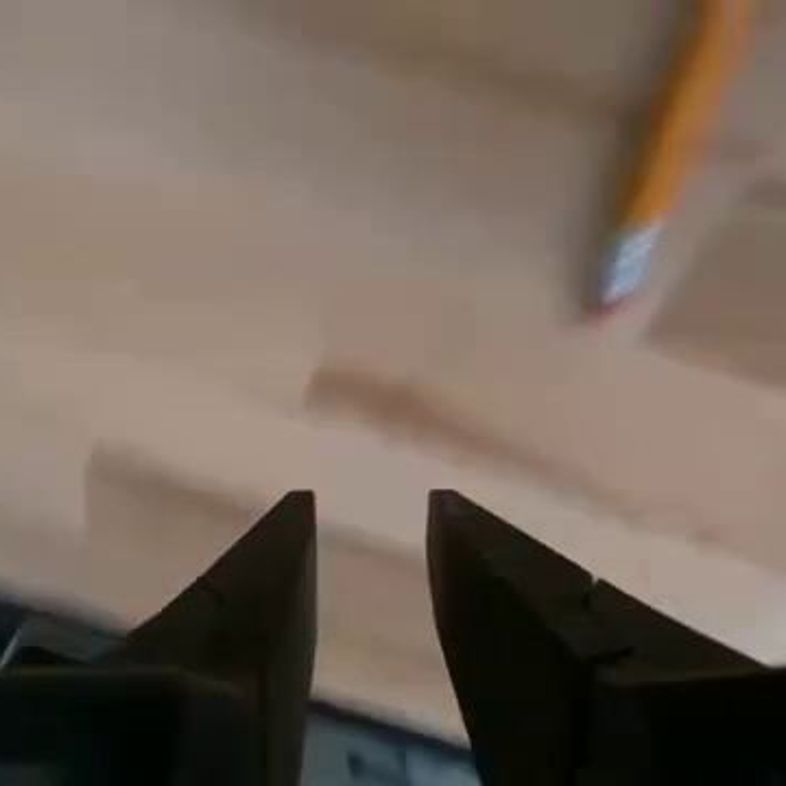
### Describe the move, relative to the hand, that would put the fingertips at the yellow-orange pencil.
To land the fingertips on the yellow-orange pencil, translate the gripper 5.3 centimetres right, 6.8 centimetres up and 2.7 centimetres forward.

